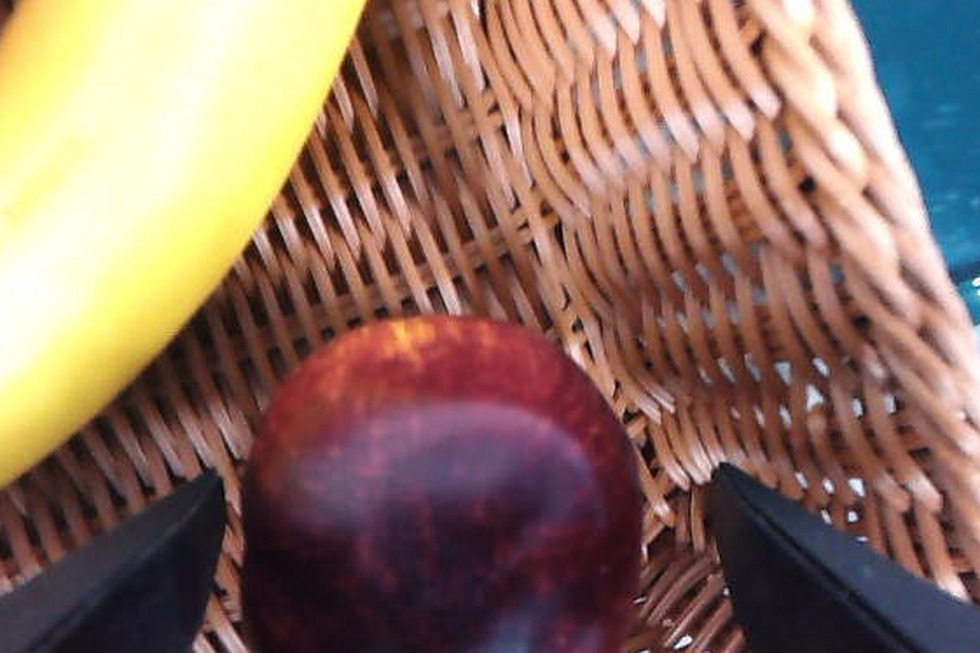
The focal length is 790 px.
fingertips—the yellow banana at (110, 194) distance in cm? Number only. 6.7
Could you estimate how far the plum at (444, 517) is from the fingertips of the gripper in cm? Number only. 3.1
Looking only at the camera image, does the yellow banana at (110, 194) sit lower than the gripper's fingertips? no
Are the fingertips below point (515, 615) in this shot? no
